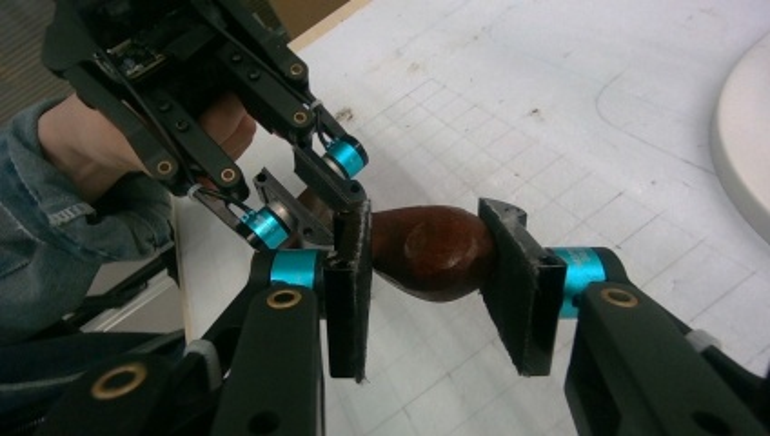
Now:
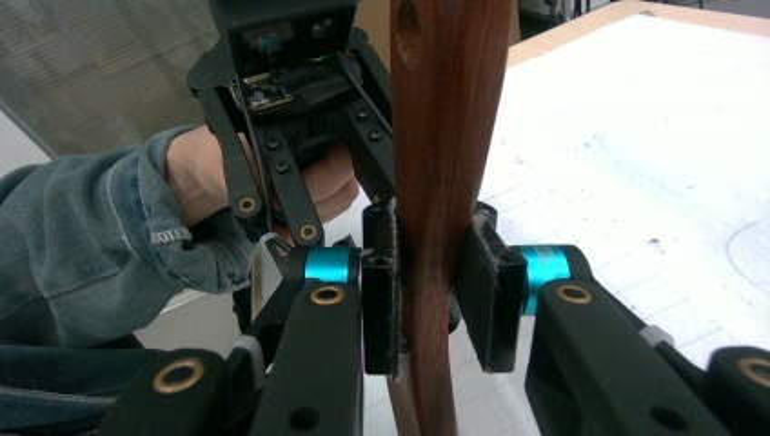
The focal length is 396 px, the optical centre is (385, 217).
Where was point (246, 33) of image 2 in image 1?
moved
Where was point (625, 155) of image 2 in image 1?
[510, 39]
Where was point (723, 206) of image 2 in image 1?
[594, 65]
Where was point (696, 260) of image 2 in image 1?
[570, 119]
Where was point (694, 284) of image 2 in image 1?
[568, 140]
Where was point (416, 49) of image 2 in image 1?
moved
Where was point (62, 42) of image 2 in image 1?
out of view
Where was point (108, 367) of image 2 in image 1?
[41, 357]
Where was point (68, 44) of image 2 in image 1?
out of view
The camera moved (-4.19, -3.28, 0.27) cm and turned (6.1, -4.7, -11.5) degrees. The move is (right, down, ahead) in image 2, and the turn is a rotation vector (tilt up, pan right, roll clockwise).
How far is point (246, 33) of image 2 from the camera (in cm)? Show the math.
Same point in image 1: it moved, so can't triangulate
Estimated depth ≈ 13.8 cm
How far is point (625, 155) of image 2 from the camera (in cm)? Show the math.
Same point in image 1: (510, 39)
Lens distortion: small
Corrected for the turn = (510, 39) rotated by (-6.1, 4.7, 11.5) degrees = (570, 113)
Shift in x = 570 - 625 = -55 px
Pixels from centre = 570 - 385 = 185 px
Depth = (focal length · move right - pixels from centre · move ahead) / shift = (396 · (-4.19) - 185 · 0.27) / (-55) = (-1659.24 - 49.95) / (-55) = -1709.19 / (-55) = 31.1 cm
